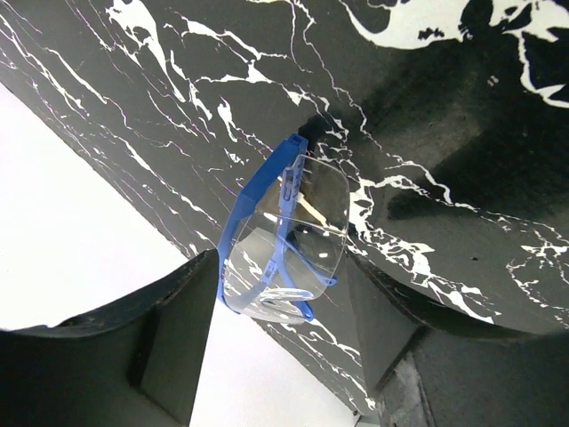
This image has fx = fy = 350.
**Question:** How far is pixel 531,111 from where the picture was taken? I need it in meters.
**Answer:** Its depth is about 0.089 meters.

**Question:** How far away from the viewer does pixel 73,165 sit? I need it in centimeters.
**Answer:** About 40.5 centimeters from the camera.

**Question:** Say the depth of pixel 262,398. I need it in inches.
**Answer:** The camera is 14.5 inches from pixel 262,398.

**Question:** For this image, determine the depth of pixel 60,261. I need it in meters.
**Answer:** Somewhere near 0.366 meters.

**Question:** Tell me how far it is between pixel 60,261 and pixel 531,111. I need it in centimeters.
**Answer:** I'd say 41.9 centimeters.

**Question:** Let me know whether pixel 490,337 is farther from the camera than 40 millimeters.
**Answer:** Yes.

